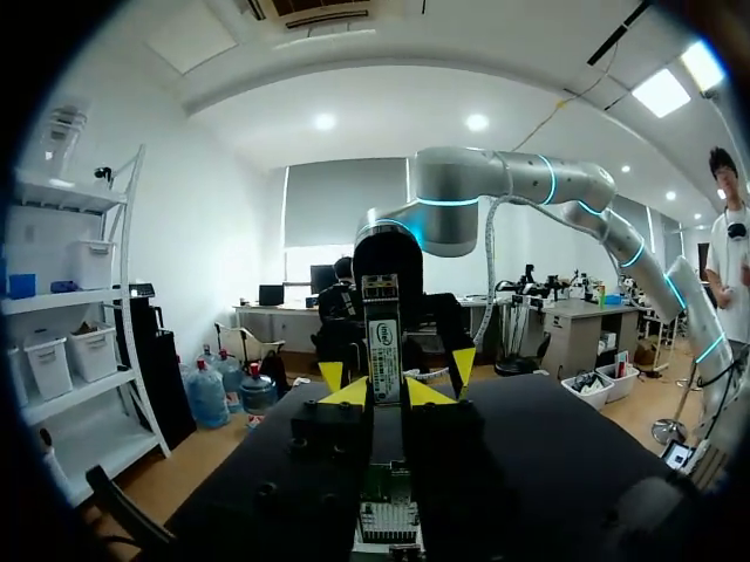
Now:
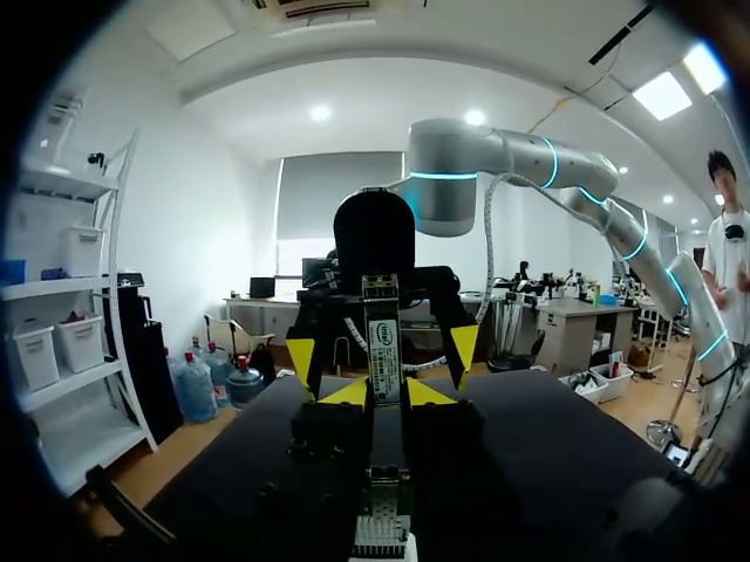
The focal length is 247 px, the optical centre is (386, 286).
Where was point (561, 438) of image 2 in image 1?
[558, 439]
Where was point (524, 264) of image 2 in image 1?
[529, 266]
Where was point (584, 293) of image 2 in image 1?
[589, 293]
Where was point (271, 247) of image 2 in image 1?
[279, 255]
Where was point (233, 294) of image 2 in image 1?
[243, 302]
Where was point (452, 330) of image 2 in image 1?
[454, 352]
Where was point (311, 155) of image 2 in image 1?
[316, 163]
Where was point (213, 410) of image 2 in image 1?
[226, 416]
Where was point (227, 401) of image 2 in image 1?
[240, 407]
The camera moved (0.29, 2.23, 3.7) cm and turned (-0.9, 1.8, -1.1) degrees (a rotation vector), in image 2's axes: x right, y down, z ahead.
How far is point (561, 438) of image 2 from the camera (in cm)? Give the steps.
Match in image 1: (558, 439)
Lens distortion: too large to triangulate
Depth by eye ≈ 26.3 cm
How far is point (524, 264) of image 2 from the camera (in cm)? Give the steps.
Match in image 1: (529, 266)
Lens distortion: too large to triangulate
Depth by eye ≈ 199.8 cm
